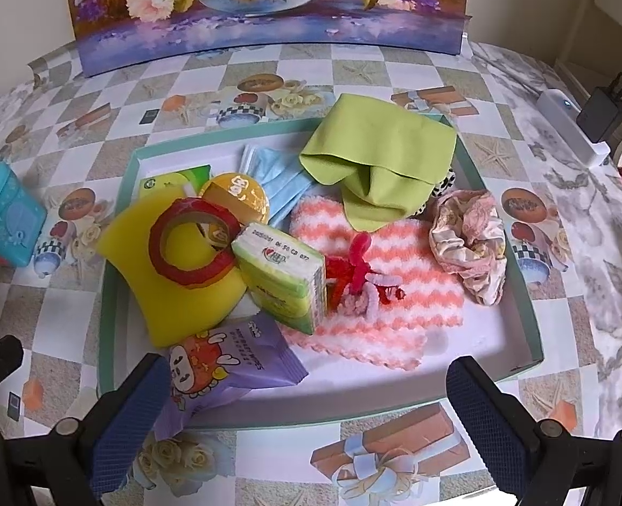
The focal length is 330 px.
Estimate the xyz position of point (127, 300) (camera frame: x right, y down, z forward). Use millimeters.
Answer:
(-140, 36, 223)

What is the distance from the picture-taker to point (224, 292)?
0.195 m

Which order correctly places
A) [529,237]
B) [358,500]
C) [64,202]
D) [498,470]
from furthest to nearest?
[64,202], [529,237], [358,500], [498,470]

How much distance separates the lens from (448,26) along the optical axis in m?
0.349

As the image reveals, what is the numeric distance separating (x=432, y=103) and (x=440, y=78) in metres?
0.058

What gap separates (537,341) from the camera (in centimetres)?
17.8

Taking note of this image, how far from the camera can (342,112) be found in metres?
0.201

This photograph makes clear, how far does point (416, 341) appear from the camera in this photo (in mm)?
202

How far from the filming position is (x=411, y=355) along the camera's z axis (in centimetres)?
19.9

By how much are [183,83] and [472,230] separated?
1.198 feet

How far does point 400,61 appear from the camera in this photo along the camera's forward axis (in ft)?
1.182

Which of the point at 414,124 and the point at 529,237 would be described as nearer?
the point at 414,124

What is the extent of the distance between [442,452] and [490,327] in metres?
0.095

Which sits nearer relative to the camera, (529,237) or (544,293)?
(544,293)

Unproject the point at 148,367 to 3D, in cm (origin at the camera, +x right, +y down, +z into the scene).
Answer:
(-5.0, 3.5, 8.8)

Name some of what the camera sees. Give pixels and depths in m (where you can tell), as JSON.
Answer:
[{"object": "red tape ring", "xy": [193, 251]}, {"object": "pink scrunchie", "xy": [467, 241], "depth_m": 0.213}, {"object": "lime-green cloth", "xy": [381, 154], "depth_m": 0.201}, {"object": "green tissue pack", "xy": [284, 278], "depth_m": 0.155}, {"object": "yellow sponge", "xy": [139, 268], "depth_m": 0.189}, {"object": "blue face mask", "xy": [279, 181], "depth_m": 0.236}]

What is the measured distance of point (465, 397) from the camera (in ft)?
0.289

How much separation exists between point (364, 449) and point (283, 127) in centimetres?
25.6
